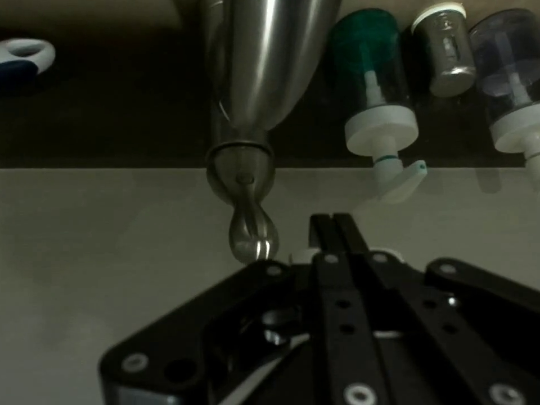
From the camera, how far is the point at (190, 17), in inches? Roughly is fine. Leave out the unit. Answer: 14
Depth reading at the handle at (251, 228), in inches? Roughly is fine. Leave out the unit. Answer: 10
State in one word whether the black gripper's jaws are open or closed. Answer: Closed
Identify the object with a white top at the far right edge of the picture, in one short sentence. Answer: It is a clear pump bottle with a white pump top.
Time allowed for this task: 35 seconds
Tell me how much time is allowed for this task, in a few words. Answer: 35 seconds
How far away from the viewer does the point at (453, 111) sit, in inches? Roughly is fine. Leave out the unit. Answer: 17
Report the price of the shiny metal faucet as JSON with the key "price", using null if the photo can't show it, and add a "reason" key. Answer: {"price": null, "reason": "The photo doesn't show what it cost."}
